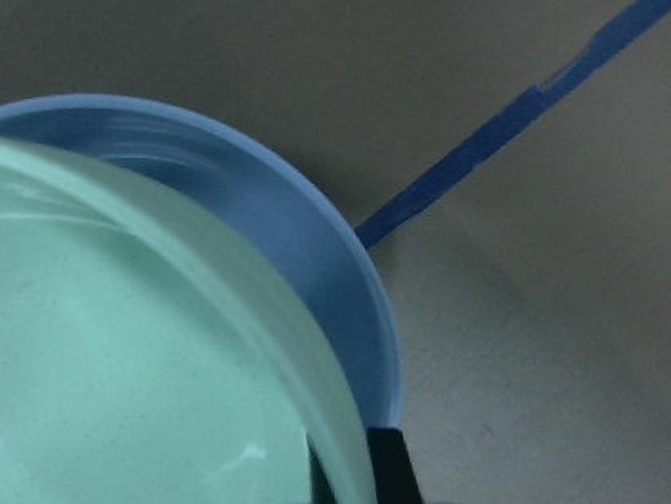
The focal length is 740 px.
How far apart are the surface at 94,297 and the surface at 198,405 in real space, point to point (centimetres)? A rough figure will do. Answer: Somewhere around 4 centimetres.
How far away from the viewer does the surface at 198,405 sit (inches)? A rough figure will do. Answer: Around 7 inches.
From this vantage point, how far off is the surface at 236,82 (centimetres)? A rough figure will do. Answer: It's 23 centimetres away.
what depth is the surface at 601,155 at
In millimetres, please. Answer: About 247 millimetres from the camera.
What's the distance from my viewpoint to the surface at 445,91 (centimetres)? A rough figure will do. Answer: I'd say 24 centimetres.
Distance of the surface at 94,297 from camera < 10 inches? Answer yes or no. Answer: Yes
